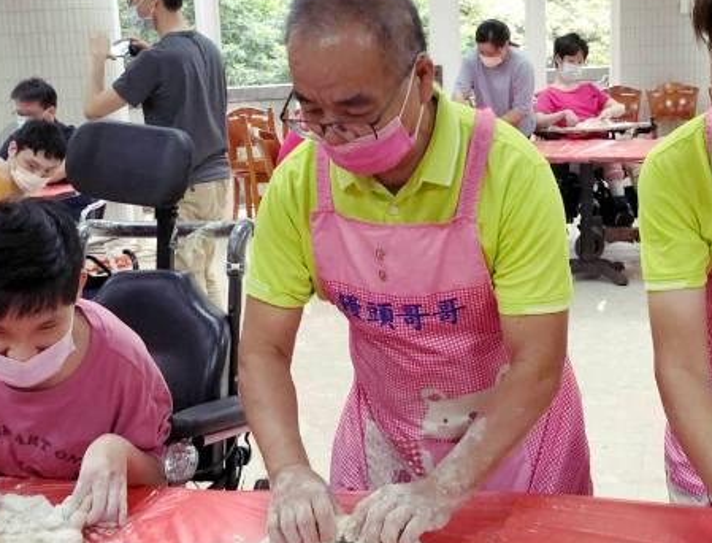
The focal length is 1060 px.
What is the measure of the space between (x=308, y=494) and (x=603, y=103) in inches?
247

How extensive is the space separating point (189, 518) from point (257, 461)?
81.6 inches

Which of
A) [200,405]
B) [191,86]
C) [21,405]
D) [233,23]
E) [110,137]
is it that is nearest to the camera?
[21,405]

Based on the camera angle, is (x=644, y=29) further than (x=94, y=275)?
Yes

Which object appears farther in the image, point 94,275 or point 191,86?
point 191,86

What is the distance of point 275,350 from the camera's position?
1.61 m

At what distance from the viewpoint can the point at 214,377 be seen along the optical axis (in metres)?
2.12

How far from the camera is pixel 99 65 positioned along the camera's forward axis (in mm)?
4895

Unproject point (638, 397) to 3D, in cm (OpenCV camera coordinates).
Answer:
(109, 49, 407)

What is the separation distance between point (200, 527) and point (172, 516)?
6 cm

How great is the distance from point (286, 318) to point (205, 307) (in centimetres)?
61

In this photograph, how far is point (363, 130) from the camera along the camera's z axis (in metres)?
1.40

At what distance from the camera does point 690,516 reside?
138 centimetres

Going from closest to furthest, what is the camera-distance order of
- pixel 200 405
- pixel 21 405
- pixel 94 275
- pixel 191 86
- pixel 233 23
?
pixel 21 405
pixel 200 405
pixel 94 275
pixel 191 86
pixel 233 23

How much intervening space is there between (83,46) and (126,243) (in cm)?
489

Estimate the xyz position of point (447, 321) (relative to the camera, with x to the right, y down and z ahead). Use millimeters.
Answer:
(135, 73, 1554)

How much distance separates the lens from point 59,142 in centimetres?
444

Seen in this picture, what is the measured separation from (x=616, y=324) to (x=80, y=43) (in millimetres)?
5321

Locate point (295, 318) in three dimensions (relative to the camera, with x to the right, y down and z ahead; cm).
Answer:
(-9, 7, 162)

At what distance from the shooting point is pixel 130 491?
5.37 ft

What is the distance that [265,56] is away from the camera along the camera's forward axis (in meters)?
10.1

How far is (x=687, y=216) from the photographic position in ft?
4.55
